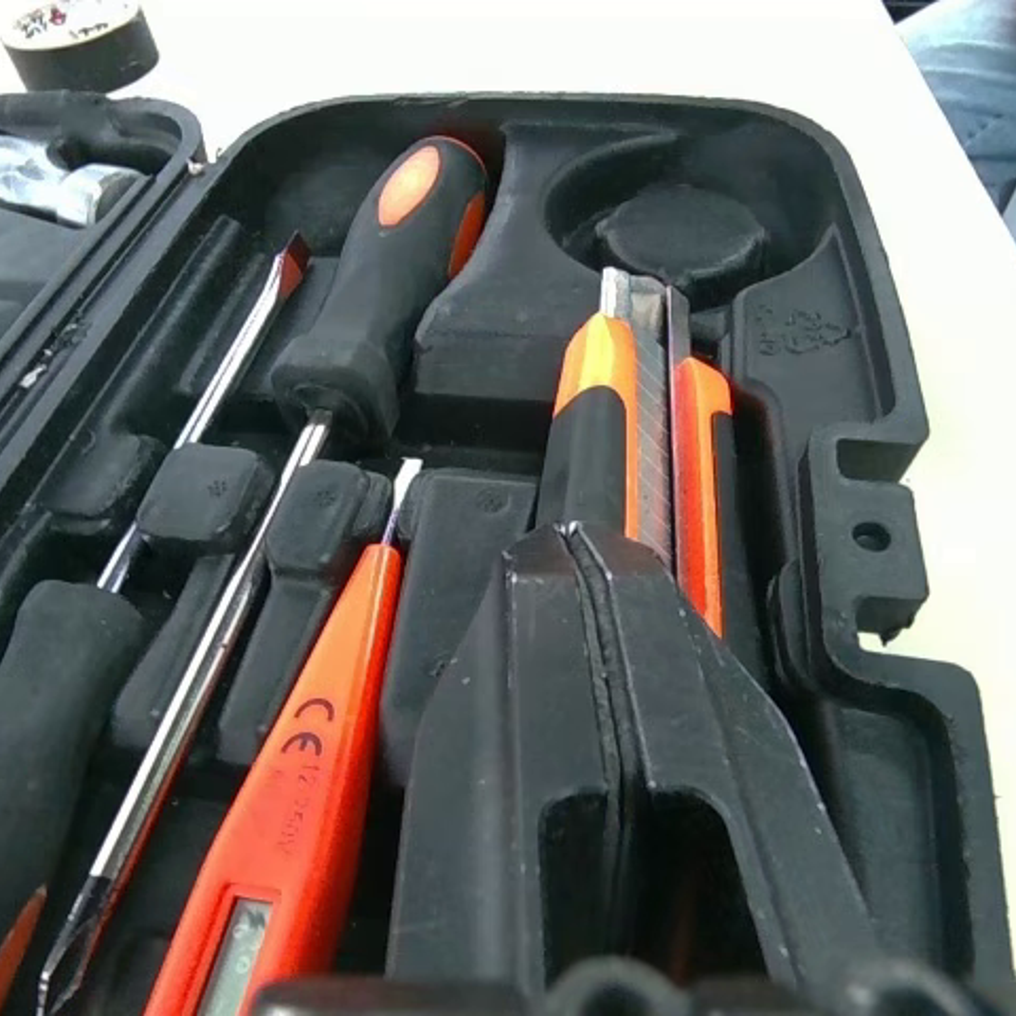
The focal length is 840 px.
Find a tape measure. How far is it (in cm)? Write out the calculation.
Location: (70, 43)
Edges: (5, 46), (155, 46)
Apparent span = 155 - 5 = 150 px
Physical span: about 5.1 cm
Depth = focal length * physical span / apparent span = 840 * 5.1 / 150 = 28.6 cm
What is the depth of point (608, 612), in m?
0.072
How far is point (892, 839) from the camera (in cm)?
9.1
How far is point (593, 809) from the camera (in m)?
0.056
